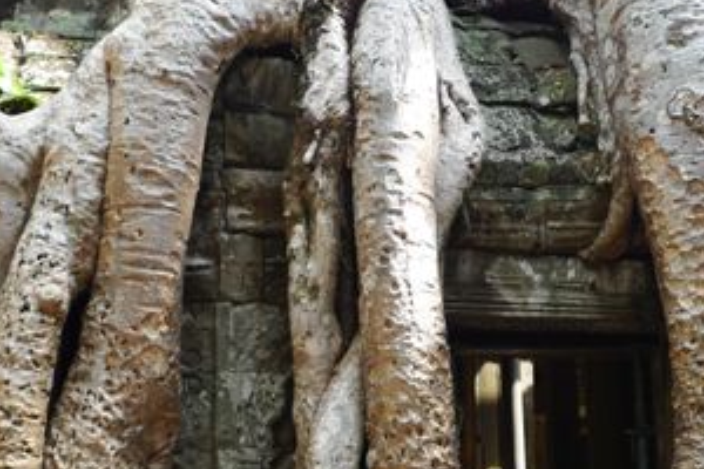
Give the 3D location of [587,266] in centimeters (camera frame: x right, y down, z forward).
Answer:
(74, 10, 417)

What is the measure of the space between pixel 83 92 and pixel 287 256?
739mm

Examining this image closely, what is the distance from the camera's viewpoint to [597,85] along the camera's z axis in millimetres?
4420

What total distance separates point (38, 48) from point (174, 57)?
3.39 feet

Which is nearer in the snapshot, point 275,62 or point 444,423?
point 444,423

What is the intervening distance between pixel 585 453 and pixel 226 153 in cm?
344

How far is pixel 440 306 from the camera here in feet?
11.8

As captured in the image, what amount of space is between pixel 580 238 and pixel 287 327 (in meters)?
0.97

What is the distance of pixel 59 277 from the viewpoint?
3.56 m

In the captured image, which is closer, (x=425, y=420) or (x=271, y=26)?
(x=425, y=420)

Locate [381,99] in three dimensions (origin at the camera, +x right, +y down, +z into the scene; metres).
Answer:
(0.09, -0.39, 3.86)

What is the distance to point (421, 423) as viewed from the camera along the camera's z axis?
11.3ft

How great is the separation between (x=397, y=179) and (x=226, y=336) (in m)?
0.69

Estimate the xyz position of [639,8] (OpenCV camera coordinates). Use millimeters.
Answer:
(914, -722, 4202)

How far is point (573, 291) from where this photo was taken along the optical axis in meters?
4.14

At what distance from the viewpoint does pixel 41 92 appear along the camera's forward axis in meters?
4.52

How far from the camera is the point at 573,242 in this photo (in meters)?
4.17

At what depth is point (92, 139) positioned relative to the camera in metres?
3.75

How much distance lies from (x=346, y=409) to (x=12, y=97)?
65.3 inches

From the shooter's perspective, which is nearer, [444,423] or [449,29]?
[444,423]

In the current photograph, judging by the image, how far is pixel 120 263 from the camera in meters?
3.61
